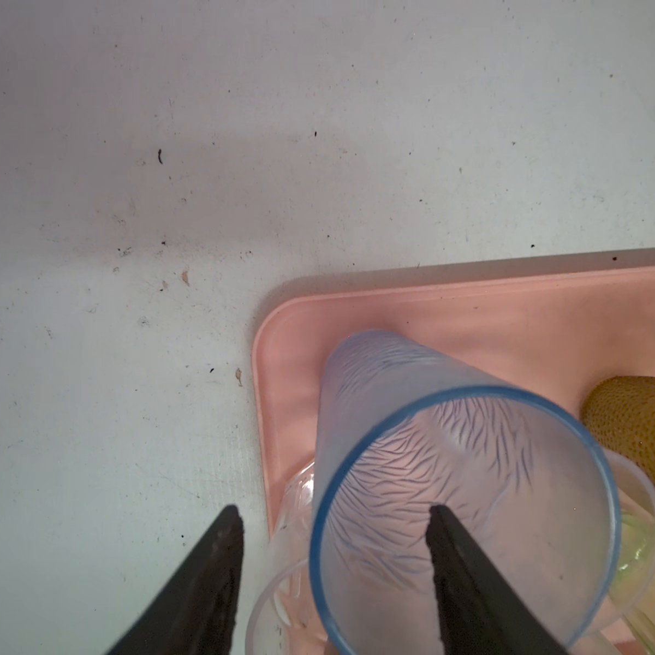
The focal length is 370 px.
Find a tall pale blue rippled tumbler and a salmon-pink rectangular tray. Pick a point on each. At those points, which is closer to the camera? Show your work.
Tall pale blue rippled tumbler: at (388, 419), depth ≈ 8.8 cm
Salmon-pink rectangular tray: at (556, 333), depth ≈ 23.8 cm
Compare the depths: 8.8 < 23.8
Answer: tall pale blue rippled tumbler
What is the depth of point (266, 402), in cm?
22.6
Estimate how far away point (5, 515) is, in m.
0.227
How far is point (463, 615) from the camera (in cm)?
7.2
